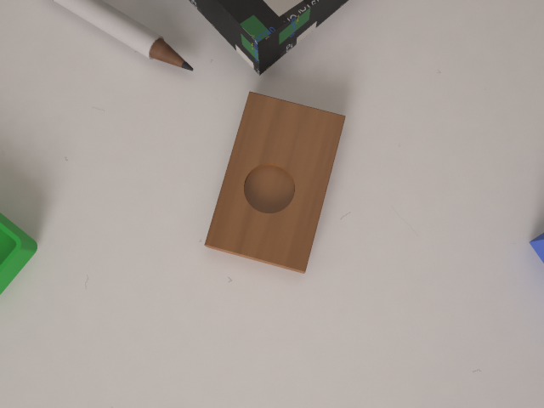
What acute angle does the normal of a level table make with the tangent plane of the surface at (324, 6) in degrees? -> 0 degrees
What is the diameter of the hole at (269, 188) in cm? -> 2.5 centimetres
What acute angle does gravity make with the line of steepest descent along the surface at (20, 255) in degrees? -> 1 degree
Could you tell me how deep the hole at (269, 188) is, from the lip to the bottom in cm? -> 0.4 centimetres
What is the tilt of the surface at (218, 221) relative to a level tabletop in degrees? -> 0 degrees
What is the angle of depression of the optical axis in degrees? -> 81 degrees
